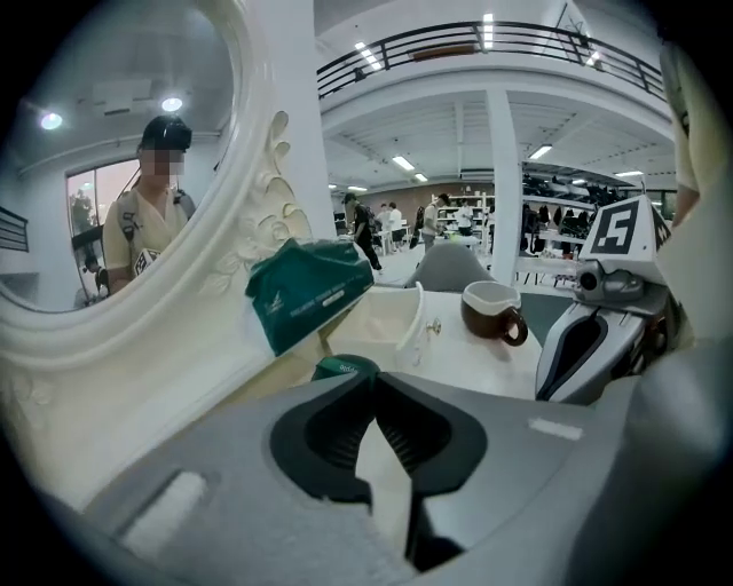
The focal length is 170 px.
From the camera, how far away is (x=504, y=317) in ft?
0.69

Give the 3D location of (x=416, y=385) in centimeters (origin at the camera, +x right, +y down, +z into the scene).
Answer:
(2.4, 4.9, 8.2)

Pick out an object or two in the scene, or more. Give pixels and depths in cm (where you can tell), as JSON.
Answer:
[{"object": "little green pot", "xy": [343, 370]}, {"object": "open drawer", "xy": [384, 325], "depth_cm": 31.8}]

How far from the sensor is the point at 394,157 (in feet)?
10.33

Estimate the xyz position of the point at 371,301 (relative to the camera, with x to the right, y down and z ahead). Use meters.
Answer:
(0.004, 0.021, 0.326)

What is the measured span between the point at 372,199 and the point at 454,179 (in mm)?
2217

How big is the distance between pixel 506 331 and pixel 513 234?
6.654 feet

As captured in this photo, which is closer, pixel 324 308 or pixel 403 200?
pixel 324 308

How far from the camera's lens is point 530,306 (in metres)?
1.62

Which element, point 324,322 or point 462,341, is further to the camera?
point 462,341

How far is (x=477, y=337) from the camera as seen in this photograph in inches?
9.97

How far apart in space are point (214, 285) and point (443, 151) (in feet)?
14.37

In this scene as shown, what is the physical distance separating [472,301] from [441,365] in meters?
0.11

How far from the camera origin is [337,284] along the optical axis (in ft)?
0.62

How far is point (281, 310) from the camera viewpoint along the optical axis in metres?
0.14

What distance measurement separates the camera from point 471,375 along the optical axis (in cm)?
19.1

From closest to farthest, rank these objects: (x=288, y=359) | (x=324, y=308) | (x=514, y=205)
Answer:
(x=324, y=308) < (x=288, y=359) < (x=514, y=205)

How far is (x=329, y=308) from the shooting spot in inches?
7.23
